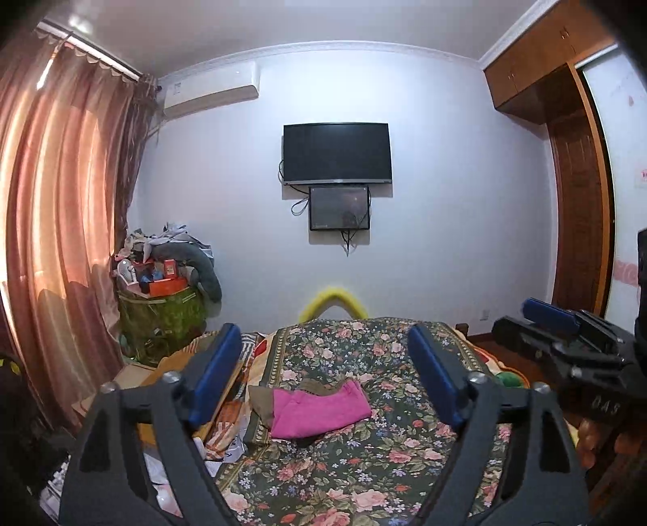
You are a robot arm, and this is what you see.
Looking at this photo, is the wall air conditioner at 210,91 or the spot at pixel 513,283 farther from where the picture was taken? Farther: the spot at pixel 513,283
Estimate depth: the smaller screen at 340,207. Around 161 centimeters.
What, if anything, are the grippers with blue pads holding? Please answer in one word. Nothing
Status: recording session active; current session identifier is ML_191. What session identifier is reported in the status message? ML_191
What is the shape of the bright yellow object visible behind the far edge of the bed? The visible part of the yellow object is curved like an arch.
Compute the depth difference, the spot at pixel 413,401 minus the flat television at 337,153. About -102 centimeters.
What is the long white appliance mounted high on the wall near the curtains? An air conditioner
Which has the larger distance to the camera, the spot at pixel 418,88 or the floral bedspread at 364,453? The spot at pixel 418,88 sits farther back.
